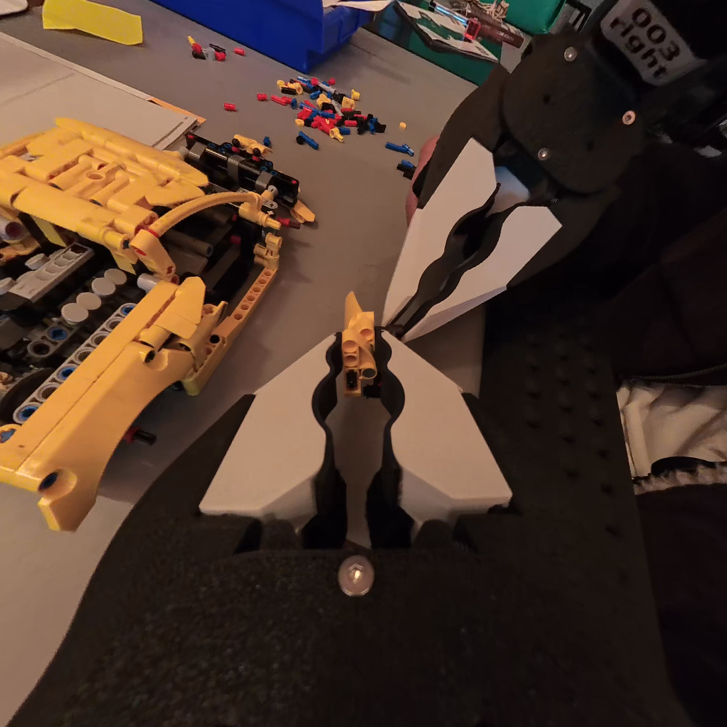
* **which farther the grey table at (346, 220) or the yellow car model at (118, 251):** grey table
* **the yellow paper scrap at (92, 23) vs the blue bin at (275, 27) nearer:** yellow paper scrap
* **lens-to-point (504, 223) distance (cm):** 16
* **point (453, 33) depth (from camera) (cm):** 66
